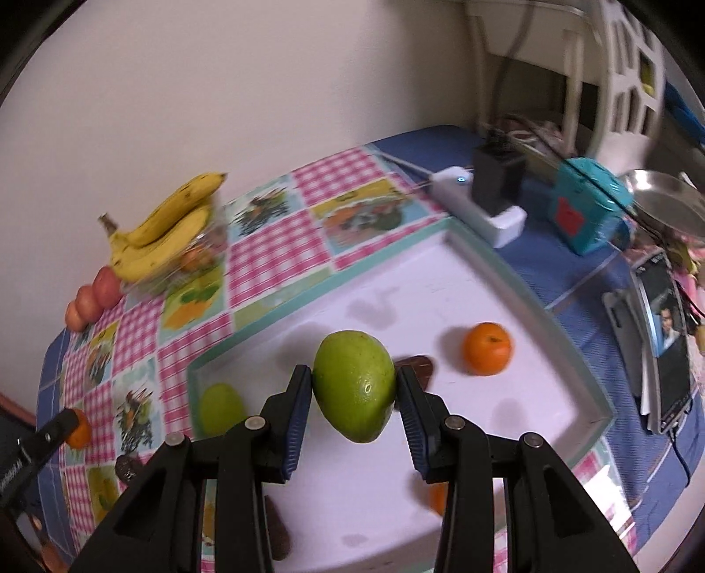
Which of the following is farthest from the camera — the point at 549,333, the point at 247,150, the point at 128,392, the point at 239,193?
the point at 239,193

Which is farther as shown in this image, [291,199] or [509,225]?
[291,199]

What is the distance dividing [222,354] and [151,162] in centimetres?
35.0

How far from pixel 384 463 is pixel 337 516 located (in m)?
0.06

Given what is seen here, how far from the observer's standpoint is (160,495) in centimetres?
4.3

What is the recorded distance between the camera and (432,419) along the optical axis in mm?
76

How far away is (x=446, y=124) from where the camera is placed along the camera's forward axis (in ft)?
1.39

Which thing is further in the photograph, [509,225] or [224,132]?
[224,132]

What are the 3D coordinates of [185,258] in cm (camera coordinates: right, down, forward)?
(-21.5, -5.7, 30.1)

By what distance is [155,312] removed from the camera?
314 mm

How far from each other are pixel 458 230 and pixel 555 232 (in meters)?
0.13

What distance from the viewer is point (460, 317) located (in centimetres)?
21.2

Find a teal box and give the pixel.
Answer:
(586, 207)

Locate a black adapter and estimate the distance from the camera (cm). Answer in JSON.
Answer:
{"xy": [480, 203], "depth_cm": 23.8}

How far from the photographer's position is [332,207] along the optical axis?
336 millimetres

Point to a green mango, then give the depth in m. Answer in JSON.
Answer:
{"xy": [355, 384], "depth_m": 0.105}

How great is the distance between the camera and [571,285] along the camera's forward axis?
19.9 cm

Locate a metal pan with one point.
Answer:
(666,199)

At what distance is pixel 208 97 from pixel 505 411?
1.692 ft

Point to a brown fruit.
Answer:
[417,368]

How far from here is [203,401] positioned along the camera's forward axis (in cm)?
18.6

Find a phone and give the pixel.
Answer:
(666,344)

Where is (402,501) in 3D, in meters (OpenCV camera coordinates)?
(0.036, 0.139, 0.150)
